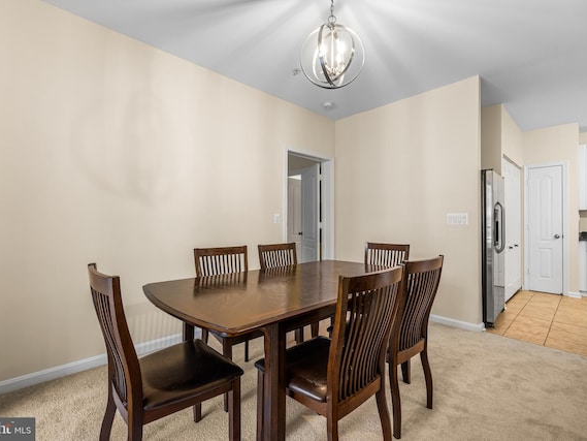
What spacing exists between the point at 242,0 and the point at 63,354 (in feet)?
9.30

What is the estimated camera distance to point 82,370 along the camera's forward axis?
2.24 m

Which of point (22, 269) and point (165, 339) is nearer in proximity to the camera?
point (22, 269)

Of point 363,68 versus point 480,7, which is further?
point 363,68

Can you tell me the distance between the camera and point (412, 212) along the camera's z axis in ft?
11.7

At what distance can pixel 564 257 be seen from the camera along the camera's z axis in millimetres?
4468

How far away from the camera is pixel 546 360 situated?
7.94 feet

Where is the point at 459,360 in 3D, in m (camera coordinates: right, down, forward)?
(1.35, 1.14, 2.40)

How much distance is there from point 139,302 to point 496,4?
3526mm

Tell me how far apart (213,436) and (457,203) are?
3.03 m

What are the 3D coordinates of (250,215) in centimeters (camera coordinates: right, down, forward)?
(-50, -6, 337)

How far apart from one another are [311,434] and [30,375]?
6.40 feet

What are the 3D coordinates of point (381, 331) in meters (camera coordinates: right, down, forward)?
(0.40, 0.50, 1.33)

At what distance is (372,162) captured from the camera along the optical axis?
3969 millimetres

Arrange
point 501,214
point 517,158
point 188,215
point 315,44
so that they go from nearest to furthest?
point 315,44 < point 188,215 < point 501,214 < point 517,158

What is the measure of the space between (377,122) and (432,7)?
1877 millimetres

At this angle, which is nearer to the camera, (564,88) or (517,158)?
(564,88)

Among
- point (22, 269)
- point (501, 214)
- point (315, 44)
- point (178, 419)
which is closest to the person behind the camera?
point (178, 419)

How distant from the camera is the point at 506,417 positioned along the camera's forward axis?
171 cm

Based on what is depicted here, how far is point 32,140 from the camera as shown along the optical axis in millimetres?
2047

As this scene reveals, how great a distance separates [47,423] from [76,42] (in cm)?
255

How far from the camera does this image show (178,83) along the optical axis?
2.79m

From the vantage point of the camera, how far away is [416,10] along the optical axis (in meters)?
2.08
